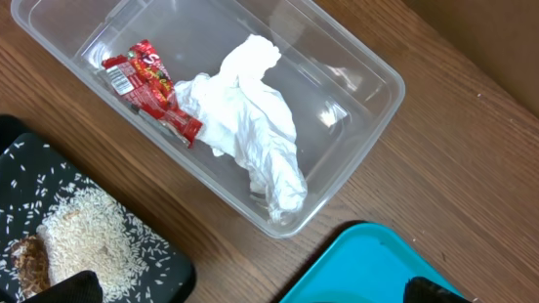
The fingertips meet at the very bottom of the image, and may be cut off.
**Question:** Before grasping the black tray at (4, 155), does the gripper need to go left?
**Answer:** yes

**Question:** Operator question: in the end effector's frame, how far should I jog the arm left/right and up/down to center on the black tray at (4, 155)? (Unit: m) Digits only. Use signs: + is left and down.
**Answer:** [+0.278, +0.060]

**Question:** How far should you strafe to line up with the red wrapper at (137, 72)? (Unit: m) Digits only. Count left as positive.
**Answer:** +0.130

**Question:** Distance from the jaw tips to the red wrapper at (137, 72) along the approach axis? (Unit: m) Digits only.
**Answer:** 0.293

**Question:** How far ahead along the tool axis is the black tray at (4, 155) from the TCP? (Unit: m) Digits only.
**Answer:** 0.253

